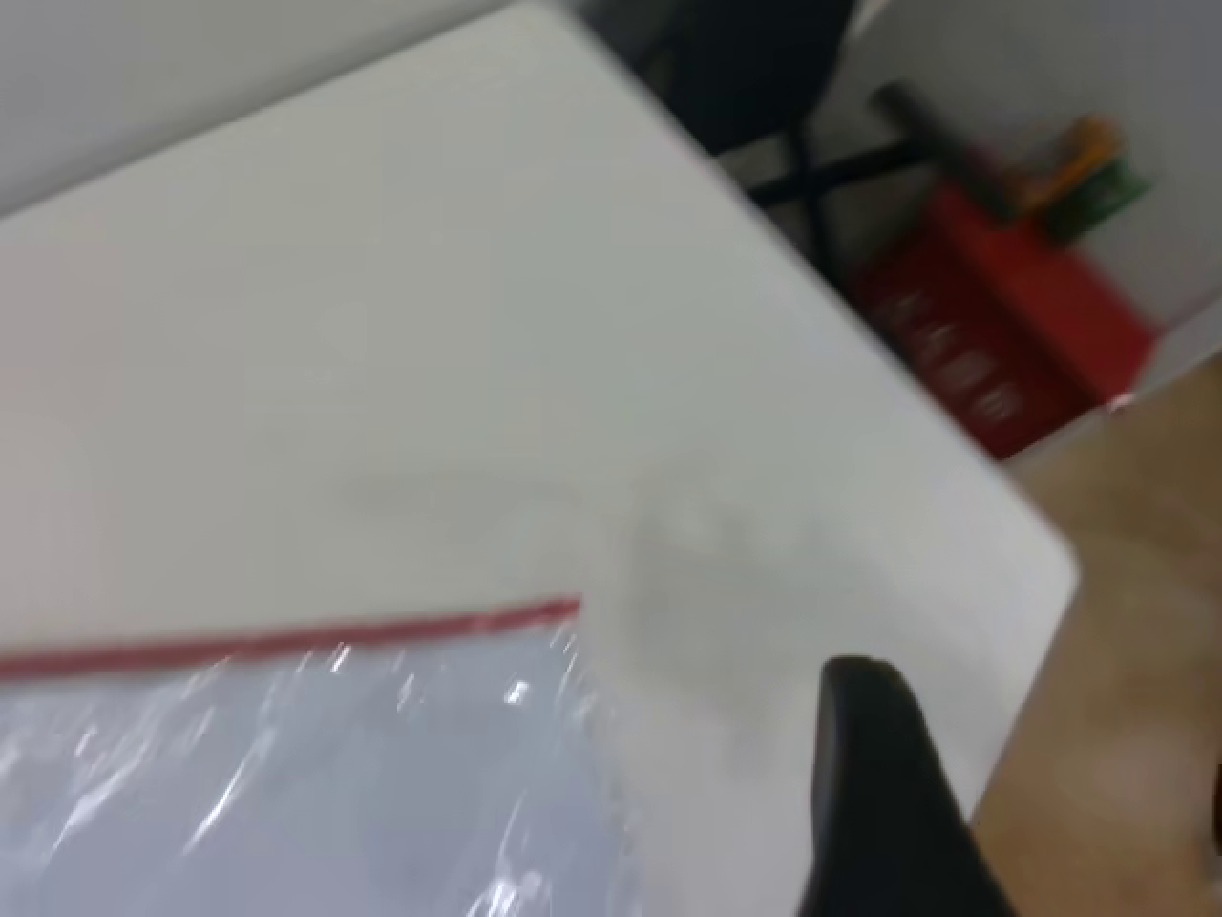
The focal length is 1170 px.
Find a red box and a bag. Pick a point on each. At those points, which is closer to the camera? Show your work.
Red box: at (993, 325), depth ≈ 170.8 cm
Bag: at (285, 784), depth ≈ 52.4 cm
Compare the depths: 52.4 < 170.8
Closer: bag
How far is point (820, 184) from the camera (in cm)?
167.0
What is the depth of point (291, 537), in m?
0.579
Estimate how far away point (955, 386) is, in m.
1.818
